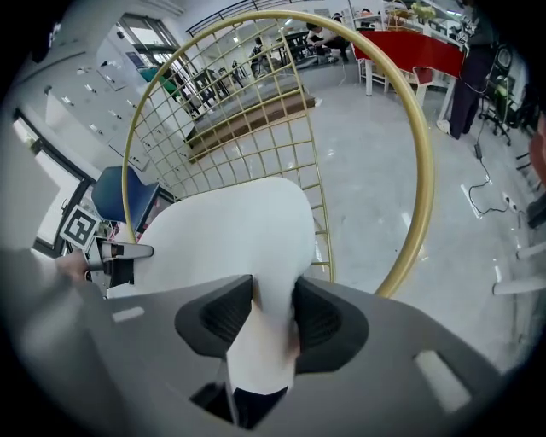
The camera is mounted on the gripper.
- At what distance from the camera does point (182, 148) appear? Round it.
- ~146 centimeters
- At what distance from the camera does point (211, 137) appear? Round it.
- ~151 centimeters
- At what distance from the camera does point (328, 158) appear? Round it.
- ~78 centimeters
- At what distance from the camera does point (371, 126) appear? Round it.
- ~77 centimeters
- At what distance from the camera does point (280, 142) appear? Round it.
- ~104 centimeters
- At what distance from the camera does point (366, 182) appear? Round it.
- ~62 centimeters
